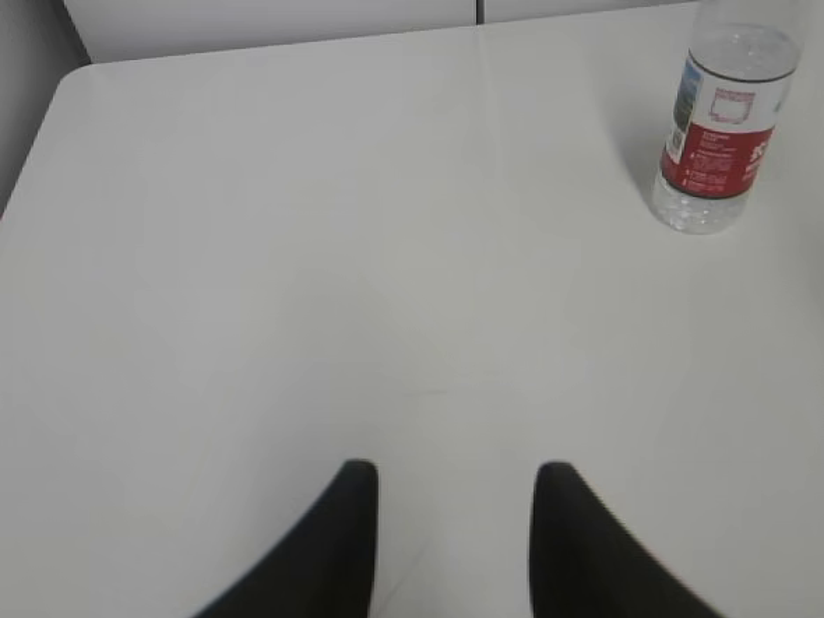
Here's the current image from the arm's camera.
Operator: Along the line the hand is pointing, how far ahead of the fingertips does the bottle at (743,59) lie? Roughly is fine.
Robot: roughly 31 cm
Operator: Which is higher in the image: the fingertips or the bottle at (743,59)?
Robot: the bottle at (743,59)
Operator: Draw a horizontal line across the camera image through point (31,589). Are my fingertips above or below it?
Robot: above
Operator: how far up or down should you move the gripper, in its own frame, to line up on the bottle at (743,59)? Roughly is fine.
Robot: up 7 cm
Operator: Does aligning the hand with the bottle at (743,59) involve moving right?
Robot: yes
